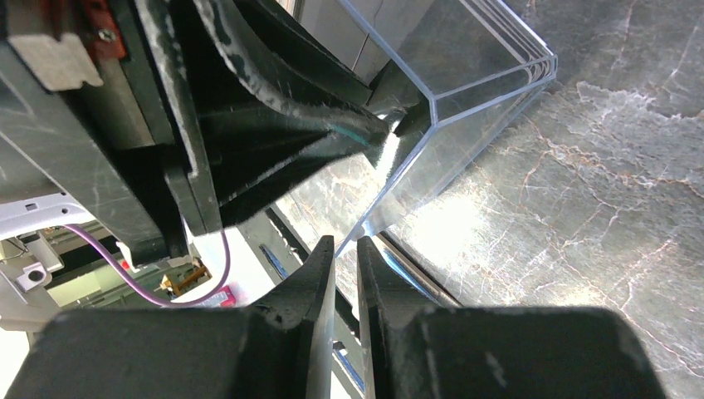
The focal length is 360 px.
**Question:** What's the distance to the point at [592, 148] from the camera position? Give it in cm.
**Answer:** Somewhere near 11.6 centimetres.

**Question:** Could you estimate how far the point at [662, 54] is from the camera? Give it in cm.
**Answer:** 9.4 centimetres.

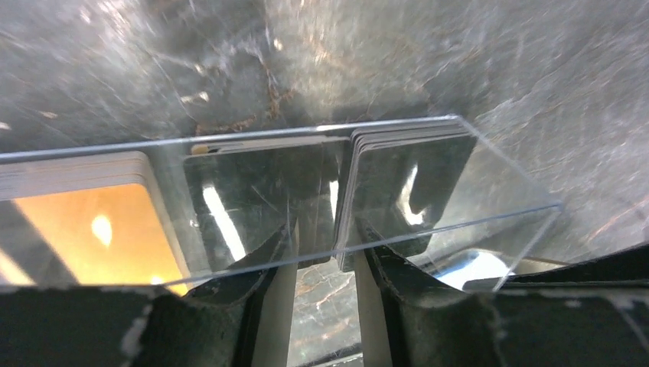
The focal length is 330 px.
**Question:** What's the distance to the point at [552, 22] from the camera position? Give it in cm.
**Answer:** Somewhere near 13.9 centimetres.

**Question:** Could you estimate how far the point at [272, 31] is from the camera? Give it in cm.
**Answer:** 10.9 centimetres.

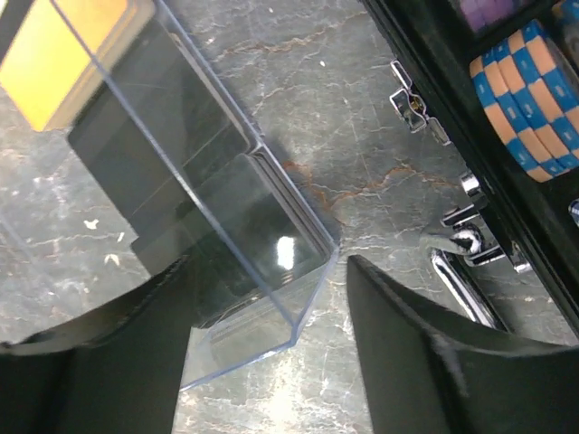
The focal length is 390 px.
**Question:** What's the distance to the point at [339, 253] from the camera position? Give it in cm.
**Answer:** Somewhere near 17.8 centimetres.

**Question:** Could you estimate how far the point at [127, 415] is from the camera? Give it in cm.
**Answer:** 7.5 centimetres.

